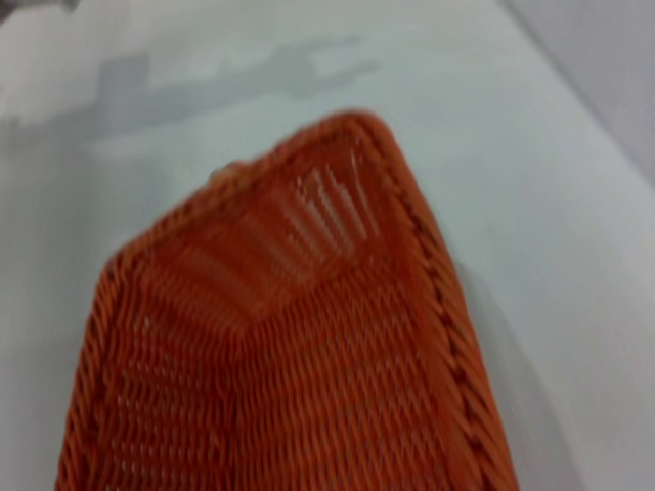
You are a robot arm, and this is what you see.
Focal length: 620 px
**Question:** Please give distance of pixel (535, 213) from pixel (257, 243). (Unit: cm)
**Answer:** 20.8

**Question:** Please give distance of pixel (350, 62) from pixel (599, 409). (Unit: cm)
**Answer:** 39.6

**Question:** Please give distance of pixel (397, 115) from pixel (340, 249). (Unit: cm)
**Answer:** 17.4

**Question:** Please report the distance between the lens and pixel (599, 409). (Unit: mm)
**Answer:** 367

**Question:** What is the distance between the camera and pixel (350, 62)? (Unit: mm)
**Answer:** 613

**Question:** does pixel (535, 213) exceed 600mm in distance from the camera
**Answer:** No.

